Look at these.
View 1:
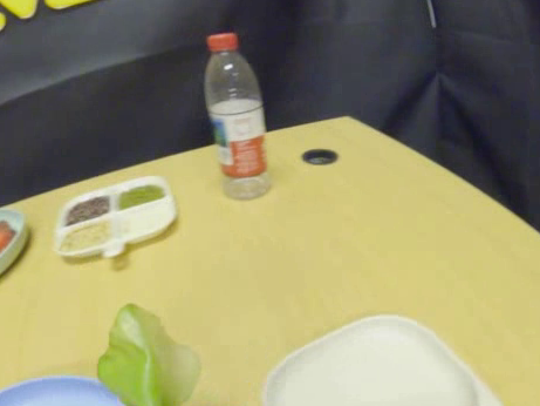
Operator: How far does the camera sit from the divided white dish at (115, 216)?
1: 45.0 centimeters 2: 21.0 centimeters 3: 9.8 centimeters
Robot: 1
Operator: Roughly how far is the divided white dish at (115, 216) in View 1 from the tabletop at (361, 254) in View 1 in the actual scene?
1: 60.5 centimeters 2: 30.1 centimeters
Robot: 2
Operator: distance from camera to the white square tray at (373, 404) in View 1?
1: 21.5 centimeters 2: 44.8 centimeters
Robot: 1
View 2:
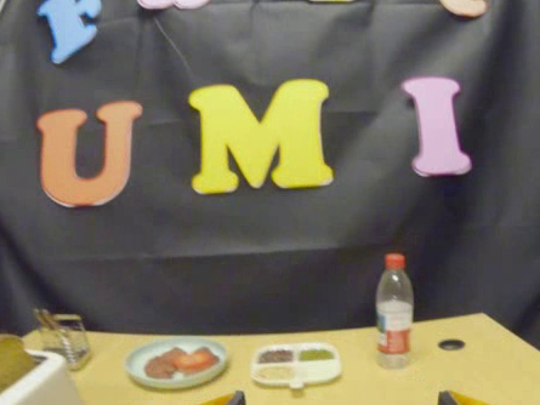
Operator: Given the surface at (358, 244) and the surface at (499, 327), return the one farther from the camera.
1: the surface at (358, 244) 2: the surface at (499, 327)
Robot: 1
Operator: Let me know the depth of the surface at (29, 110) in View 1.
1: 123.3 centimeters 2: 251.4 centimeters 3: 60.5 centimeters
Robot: 3
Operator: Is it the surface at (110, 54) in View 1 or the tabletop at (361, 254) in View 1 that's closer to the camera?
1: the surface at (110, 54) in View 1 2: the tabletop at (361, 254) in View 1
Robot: 2
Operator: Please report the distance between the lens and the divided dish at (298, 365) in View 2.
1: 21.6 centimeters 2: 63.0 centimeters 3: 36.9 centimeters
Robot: 2
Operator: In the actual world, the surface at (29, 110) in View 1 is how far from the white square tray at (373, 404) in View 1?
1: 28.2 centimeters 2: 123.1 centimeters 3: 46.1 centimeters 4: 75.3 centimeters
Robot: 4
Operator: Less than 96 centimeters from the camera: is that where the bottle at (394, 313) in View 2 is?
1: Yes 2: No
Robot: 1
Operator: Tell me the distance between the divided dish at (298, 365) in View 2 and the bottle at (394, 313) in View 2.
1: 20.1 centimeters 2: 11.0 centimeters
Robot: 1
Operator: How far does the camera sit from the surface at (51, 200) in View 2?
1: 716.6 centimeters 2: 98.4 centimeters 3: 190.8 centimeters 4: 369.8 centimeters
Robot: 2
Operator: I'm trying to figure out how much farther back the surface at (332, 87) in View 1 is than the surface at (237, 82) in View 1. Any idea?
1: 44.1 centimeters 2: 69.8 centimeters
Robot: 1
